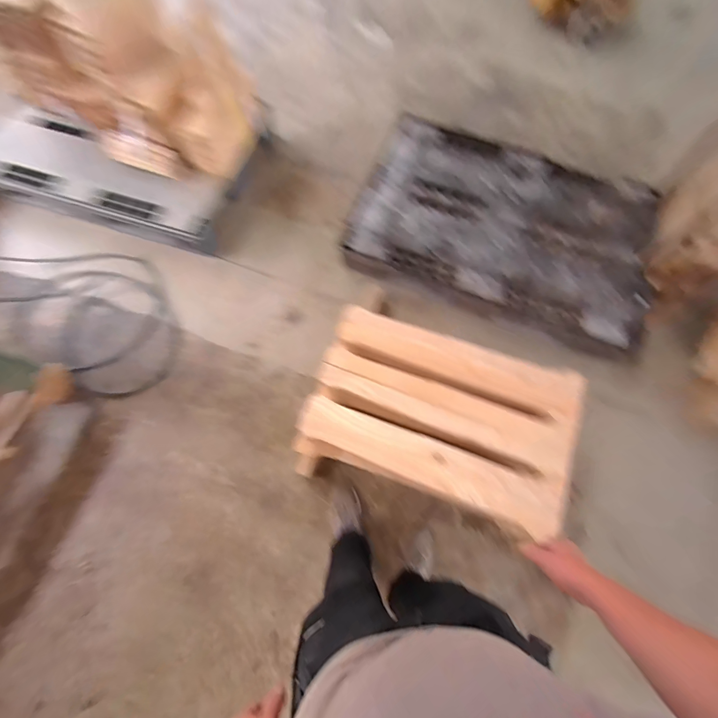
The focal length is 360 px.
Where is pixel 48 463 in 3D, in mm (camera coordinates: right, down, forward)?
(-1150, 386, 1329)

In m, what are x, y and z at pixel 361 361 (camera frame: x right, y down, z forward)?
(0.006, 0.006, 1.078)

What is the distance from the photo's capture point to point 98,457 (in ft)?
4.58

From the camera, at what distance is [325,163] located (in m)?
1.90

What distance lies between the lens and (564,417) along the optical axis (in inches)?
41.74

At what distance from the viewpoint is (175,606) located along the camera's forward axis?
4.131ft

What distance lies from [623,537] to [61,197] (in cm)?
270.5

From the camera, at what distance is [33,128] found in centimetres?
159.9

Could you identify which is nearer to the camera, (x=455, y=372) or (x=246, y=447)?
(x=455, y=372)

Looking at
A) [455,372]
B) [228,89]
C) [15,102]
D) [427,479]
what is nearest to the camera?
[427,479]

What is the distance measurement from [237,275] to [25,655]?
1525mm

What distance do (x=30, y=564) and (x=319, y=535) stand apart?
3.336 ft

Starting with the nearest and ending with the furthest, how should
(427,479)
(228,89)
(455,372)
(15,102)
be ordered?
(427,479), (455,372), (228,89), (15,102)

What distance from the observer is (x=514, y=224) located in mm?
1632

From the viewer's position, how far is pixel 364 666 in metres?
0.45

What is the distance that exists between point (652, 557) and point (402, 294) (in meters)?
1.40

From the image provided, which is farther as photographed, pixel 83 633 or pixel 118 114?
pixel 118 114

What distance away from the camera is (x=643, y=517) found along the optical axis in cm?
137.0

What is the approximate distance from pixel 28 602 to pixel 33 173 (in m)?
1.71

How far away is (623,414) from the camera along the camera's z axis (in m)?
1.36

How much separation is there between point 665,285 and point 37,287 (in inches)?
106.43

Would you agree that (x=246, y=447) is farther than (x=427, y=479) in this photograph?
Yes

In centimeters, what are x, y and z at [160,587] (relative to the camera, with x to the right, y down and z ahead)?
(-70.5, 81.1, 127.2)
